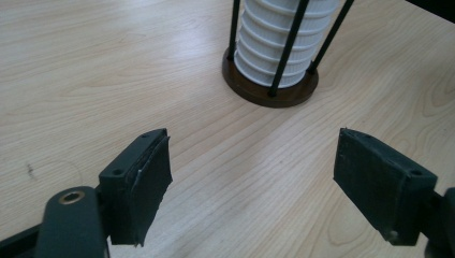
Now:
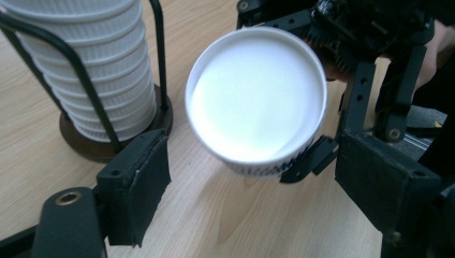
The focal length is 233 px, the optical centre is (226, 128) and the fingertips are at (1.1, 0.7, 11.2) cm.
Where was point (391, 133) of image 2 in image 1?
out of view
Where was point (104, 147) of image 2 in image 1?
[259, 89]
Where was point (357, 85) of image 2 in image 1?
out of view
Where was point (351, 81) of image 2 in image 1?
out of view
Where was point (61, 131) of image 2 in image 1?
[222, 67]
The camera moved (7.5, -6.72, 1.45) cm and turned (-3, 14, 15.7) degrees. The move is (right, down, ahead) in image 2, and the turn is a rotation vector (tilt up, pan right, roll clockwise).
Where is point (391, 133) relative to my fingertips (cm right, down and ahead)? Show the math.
In image 1: out of view, so can't triangulate
Estimated depth ≈ 12.5 cm
Right of the camera = (x − centre x) × depth ÷ focal length = (391 − 226) × 12.5 ÷ 233 = 8.9 cm
Down from the camera = (y − centre y) × depth ÷ focal length = (133 − 128) × 12.5 ÷ 233 = 0.3 cm
Offset = (right, down, depth) − fingertips = (8.9, 0.3, 12.5) − (1.1, 0.7, 11.2) = (7.8, -0.4, 1.3) cm
Would the fingertips close on that exact spot? no
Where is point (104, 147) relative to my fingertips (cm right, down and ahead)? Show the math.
In image 1: (259, 89)
Lens distortion: small
Corrected for the turn = (259, 89) rotated by (3, -14, -15.7) degrees = (189, 77)
Shift in x = 189 − 104 = 85 px
Pixels from centre = 189 − 226 = -37 px
Depth = (focal length × move right − pixels from centre × move ahead) ÷ shift = (233 × 7.5 − (-37) × 1.45) ÷ 85 = (1747.5 − (-53.65)) ÷ 85 = 1801.15 ÷ 85 = 21.2 cm
Right of the camera = (x − centre x) × depth ÷ focal length = (104 − 226) × 21.2 ÷ 233 = -11.1 cm
Down from the camera = (y − centre y) × depth ÷ focal length = (147 − 128) × 21.2 ÷ 233 = 1.7 cm
Offset = (right, down, depth) − fingertips = (-11.1, 1.7, 21.2) − (1.1, 0.7, 11.2) = (-12.2, 1.0, 10.0) cm
Would the fingertips close on that exact spot? no
